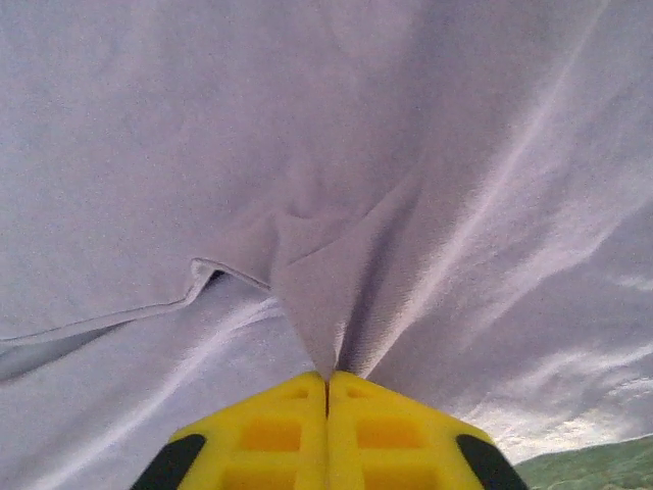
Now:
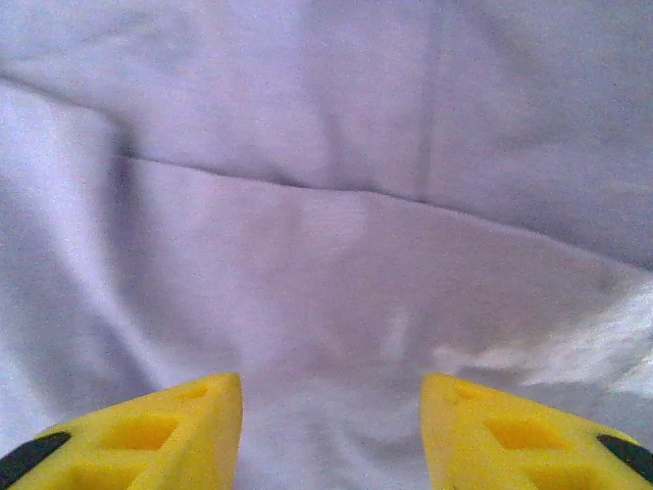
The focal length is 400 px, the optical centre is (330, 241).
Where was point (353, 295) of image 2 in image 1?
out of view
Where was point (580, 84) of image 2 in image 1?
out of view
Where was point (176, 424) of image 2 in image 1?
on the gripper
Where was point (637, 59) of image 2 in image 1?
out of view
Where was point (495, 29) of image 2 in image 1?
out of view
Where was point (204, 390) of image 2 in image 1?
on the gripper
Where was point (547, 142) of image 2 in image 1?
out of view
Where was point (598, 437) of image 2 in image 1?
on the gripper
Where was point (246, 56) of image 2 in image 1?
out of view
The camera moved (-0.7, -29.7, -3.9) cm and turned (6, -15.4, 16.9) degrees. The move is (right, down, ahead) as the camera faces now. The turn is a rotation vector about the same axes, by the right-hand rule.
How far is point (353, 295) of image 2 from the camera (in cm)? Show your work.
Same point in image 1: out of view, so can't triangulate
Depth ≈ 11.0 cm
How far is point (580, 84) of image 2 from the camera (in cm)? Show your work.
Same point in image 1: out of view, so can't triangulate
Depth ≈ 8.4 cm
